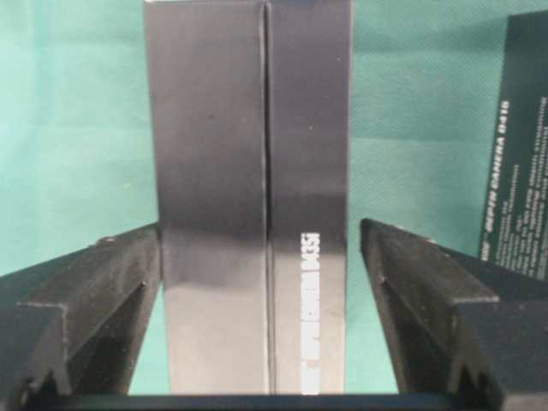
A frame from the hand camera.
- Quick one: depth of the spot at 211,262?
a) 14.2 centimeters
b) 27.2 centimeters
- a)
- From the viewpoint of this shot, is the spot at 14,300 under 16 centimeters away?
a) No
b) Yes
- b)
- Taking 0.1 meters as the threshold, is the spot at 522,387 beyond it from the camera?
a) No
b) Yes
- a)
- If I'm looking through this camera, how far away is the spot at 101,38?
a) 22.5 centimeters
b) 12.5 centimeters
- a)
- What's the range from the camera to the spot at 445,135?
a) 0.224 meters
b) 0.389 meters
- a)
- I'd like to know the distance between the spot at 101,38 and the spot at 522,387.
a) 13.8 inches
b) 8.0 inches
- b)
